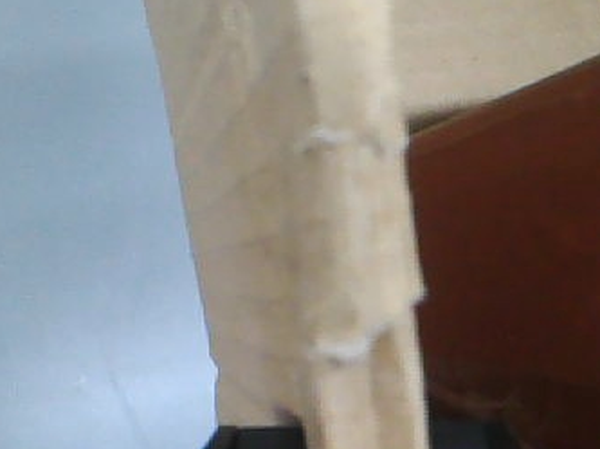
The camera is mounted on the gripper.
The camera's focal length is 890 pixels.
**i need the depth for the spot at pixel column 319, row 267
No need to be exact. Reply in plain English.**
Roughly 3in.

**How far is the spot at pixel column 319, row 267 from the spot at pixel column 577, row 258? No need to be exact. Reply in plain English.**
Roughly 3in.

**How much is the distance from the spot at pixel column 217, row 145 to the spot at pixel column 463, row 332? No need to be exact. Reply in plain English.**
About 4in apart.

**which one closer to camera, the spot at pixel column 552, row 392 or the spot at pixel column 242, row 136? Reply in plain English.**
I'd say the spot at pixel column 242, row 136.

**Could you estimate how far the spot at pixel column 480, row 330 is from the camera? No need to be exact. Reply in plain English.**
Around 8in.

